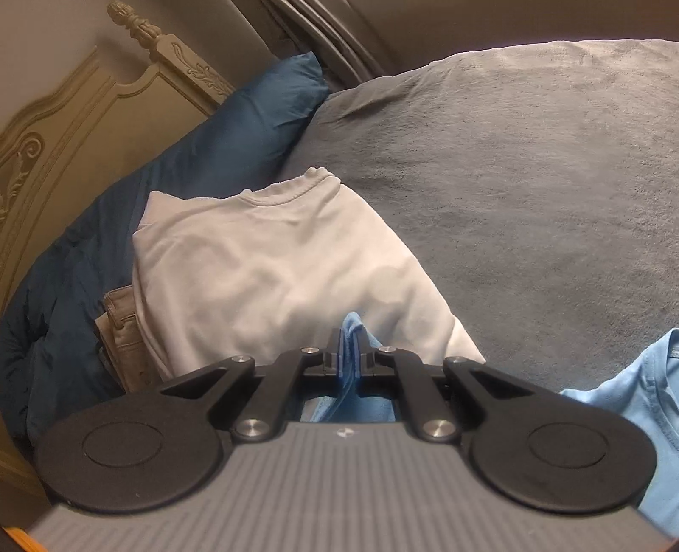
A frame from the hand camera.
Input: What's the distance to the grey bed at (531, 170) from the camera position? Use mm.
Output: approx. 261mm
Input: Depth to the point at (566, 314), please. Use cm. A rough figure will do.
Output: approx. 19cm
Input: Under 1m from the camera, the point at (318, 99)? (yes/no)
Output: yes
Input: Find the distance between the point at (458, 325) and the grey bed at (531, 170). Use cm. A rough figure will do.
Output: approx. 17cm
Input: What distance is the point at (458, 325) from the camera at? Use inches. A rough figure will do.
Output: approx. 9in
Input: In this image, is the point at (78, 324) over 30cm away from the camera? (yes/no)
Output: yes
